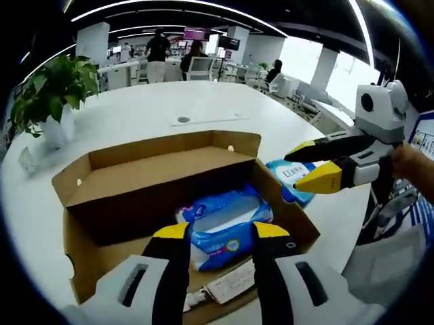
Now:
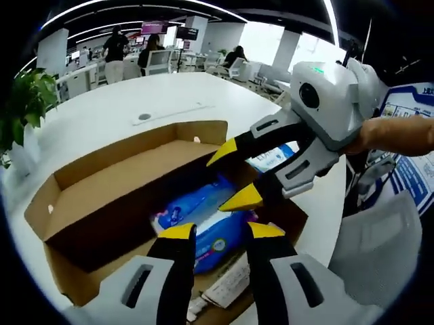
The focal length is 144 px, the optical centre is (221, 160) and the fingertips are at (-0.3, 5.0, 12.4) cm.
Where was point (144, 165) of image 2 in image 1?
[178, 163]
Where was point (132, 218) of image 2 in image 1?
[158, 206]
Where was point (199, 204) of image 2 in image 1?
[223, 205]
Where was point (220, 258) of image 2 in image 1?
[230, 258]
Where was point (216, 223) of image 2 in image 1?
[235, 225]
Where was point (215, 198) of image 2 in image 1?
[238, 204]
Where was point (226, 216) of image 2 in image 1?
[245, 221]
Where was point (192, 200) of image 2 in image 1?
[218, 201]
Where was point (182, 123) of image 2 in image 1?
[219, 131]
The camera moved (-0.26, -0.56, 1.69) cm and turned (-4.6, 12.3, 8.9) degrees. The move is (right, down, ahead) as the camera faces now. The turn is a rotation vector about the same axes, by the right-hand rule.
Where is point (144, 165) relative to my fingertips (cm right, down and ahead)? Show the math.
Same point in image 1: (178, 163)
Lens distortion: small
Without the rotation = (178, 163) rotated by (4.6, -12.3, -8.9) degrees = (142, 161)
Shift in y = 161 - 165 = -4 px, too small to triangulate
Estimated depth ≈ 18.4 cm
Right of the camera ≈ -11.1 cm
Down from the camera ≈ 0.7 cm
Offset = (right, down, depth) - fingertips = (-11.1, 0.7, 18.4) - (-0.3, 5.0, 12.4) = (-10.8, -4.3, 6.0) cm
Between the fingers? no
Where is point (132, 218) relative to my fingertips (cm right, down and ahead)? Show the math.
Same point in image 1: (158, 206)
Lens distortion: too large to triangulate
Estimated depth ≈ 13.6 cm
Right of the camera ≈ -10.6 cm
Down from the camera ≈ 6.8 cm
Offset = (right, down, depth) - fingertips = (-10.6, 6.8, 13.6) - (-0.3, 5.0, 12.4) = (-10.3, 1.8, 1.2) cm
Between the fingers? no
